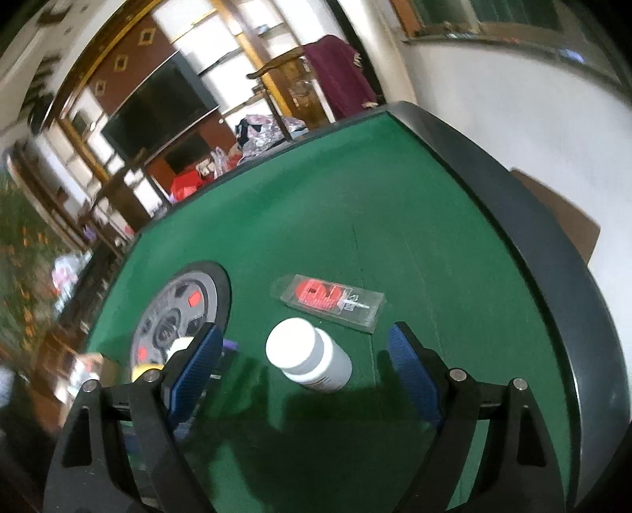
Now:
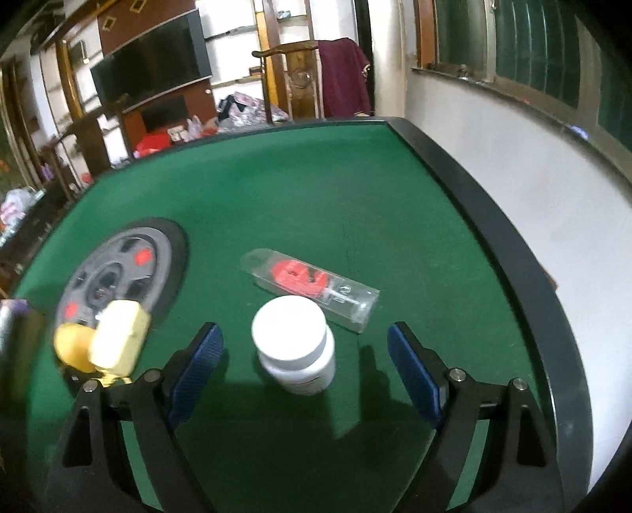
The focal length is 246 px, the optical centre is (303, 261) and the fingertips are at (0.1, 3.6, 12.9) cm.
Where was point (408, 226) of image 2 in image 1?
[412, 220]
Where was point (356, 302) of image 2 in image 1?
[365, 306]
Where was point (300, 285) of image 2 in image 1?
[317, 301]
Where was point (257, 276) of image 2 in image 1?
[284, 299]
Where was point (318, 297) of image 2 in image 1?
[331, 309]
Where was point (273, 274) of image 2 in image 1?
[296, 295]
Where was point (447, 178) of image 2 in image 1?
[449, 157]
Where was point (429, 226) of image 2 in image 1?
[434, 214]
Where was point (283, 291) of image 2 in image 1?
[305, 309]
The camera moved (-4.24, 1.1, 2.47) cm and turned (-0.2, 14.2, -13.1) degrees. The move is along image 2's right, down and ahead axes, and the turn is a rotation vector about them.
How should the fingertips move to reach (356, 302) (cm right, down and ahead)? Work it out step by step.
Match in image 1: (365, 306)
Lens distortion: small
Corrected for the turn = (365, 306) rotated by (0.2, -14.2, 13.1) degrees = (292, 310)
Disparity in x = 292 - 356 = -64 px
Pixels from centre = 292 - 303 = -11 px
Depth = (focal length · move right - pixels from centre · move ahead) / disparity = (246 · (-4.24) - (-11) · 2.47) / (-64) = (-1043.04 - (-27.17)) / (-64) = -1015.87 / (-64) = 15.9 cm
Right of the camera = (x - centre x) · depth / focal length = (356 - 303) · 15.9 / 246 = 3.4 cm
Down from the camera = (y - centre y) · depth / focal length = (302 - 261) · 15.9 / 246 = 2.6 cm
Offset = (right, down, depth) - fingertips = (3.4, 2.6, 15.9) - (0.1, 3.6, 12.9) = (3.3, -1.0, 3.0) cm
Would the fingertips close on that exact spot? no
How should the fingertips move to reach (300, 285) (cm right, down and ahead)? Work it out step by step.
Match in image 1: (317, 301)
Lens distortion: small
Corrected for the turn = (317, 301) rotated by (0.2, -14.2, 13.1) degrees = (246, 296)
Disparity in x = 246 - 300 = -54 px
Pixels from centre = 246 - 303 = -57 px
Depth = (focal length · move right - pixels from centre · move ahead) / disparity = (246 · (-4.24) - (-57) · 2.47) / (-54) = (-1043.04 - (-140.79)) / (-54) = -902.25 / (-54) = 16.7 cm
Right of the camera = (x - centre x) · depth / focal length = (300 - 303) · 16.7 / 246 = -0.2 cm
Down from the camera = (y - centre y) · depth / focal length = (285 - 261) · 16.7 / 246 = 1.6 cm
Offset = (right, down, depth) - fingertips = (-0.2, 1.6, 16.7) - (0.1, 3.6, 12.9) = (-0.3, -2.0, 3.8) cm
Would the fingertips close on that exact spot? no
